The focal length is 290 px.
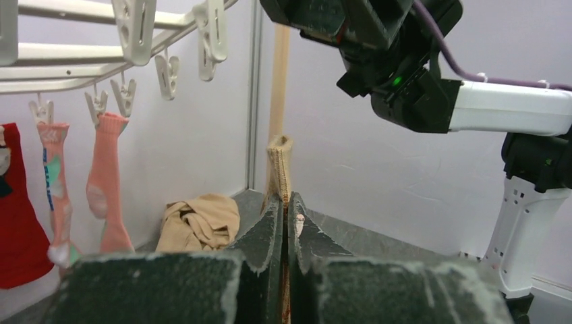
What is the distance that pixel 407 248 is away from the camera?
2.691ft

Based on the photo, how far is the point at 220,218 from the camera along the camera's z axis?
30.78 inches

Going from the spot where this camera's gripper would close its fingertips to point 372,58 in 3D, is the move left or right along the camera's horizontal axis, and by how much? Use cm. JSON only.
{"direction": "right", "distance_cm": 7.6}

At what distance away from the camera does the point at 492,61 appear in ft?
2.180

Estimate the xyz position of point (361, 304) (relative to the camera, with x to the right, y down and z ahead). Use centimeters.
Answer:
(0.7, 1.5, 3.0)

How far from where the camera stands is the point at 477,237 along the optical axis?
77.5 centimetres

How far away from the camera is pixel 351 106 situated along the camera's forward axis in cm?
86.0

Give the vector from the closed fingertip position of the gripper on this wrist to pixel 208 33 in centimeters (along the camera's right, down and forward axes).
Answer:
(-8.0, -14.7, 13.7)

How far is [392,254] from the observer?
78.2 centimetres

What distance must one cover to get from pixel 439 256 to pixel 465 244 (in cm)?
8.4

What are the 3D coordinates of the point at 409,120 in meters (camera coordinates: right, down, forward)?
(0.123, -0.044, 0.300)

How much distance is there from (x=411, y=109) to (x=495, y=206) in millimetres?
620

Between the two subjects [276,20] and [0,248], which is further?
[0,248]

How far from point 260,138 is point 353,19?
0.897 meters

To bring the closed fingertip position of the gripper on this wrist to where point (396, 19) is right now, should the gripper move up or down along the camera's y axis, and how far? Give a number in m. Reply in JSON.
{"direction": "up", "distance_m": 0.107}

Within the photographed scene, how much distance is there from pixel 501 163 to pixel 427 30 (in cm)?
59.1

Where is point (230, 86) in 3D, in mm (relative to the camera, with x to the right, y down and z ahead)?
(-190, -242, 916)

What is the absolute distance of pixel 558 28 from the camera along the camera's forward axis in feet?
1.960

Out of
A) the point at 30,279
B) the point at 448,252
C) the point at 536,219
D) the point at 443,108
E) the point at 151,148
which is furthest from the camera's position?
the point at 448,252

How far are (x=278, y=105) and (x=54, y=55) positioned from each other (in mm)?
321

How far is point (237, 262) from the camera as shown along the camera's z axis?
0.034 metres

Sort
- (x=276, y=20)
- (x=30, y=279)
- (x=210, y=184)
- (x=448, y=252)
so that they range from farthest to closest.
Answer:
(x=210, y=184), (x=448, y=252), (x=30, y=279), (x=276, y=20)

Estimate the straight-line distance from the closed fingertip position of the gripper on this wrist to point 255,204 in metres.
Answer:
0.854

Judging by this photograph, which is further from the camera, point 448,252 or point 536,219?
point 448,252

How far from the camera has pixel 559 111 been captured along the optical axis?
1.150 ft

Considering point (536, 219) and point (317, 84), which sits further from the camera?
point (317, 84)

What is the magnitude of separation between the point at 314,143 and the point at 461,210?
460 mm
